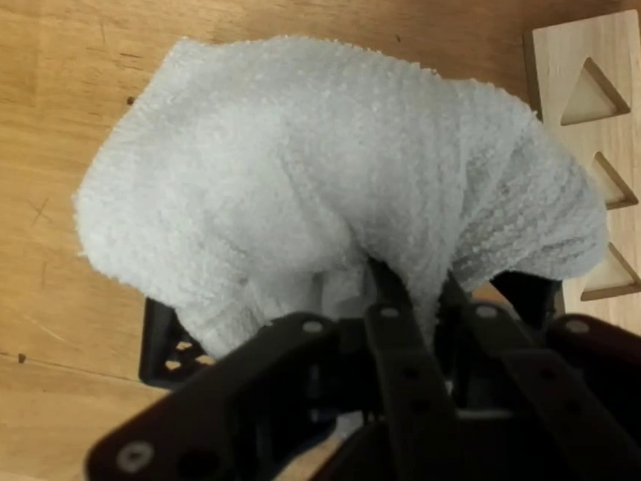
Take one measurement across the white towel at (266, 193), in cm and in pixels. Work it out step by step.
Actual size ≈ 15.3 cm
Edges: (76, 209), (581, 168)
Size in pixels = √((581 − 76)² + (209 − 168)²) = 507 px
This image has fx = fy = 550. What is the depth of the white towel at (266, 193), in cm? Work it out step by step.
Distance = focal length × actual size / size in pixels = 550 × 15.3 / 507 = 16.6 cm
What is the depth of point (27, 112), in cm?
30.4
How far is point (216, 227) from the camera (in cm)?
16.5
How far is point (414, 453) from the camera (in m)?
0.076
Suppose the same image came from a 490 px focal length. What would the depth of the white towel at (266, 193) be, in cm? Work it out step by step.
Distance = focal length × actual size / size in pixels = 490 × 15.3 / 507 = 14.8 cm
